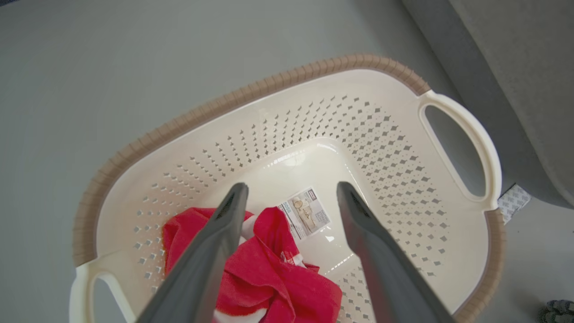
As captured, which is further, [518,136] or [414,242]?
[518,136]

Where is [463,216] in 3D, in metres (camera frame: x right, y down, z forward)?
(0.164, 0.042, 0.197)

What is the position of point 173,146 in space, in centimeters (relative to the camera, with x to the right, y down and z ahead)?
(-9.2, -2.0, 17.5)

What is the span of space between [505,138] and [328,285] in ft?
1.037

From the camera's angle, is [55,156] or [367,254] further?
[55,156]

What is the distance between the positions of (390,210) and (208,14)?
1.297ft

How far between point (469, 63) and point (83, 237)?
44.5cm

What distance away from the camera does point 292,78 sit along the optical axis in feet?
0.602

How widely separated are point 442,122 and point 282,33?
317 millimetres

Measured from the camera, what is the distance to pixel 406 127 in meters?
0.217

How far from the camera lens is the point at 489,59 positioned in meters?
0.254

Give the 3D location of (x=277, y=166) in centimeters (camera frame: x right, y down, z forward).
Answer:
(-1.2, -0.7, 30.0)

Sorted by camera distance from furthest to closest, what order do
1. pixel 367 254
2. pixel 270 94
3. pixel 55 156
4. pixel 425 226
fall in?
pixel 55 156, pixel 425 226, pixel 270 94, pixel 367 254

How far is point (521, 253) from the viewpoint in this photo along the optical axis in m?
0.355

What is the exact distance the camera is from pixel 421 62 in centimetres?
37.8

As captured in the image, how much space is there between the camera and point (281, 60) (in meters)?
0.344

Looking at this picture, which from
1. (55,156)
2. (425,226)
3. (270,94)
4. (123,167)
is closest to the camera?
(123,167)

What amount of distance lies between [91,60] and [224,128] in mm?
270

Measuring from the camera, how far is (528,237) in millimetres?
360

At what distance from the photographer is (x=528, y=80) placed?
0.230 metres

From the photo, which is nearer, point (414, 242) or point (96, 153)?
point (414, 242)

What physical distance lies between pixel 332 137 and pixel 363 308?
0.672 ft

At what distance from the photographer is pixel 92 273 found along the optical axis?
13.2cm
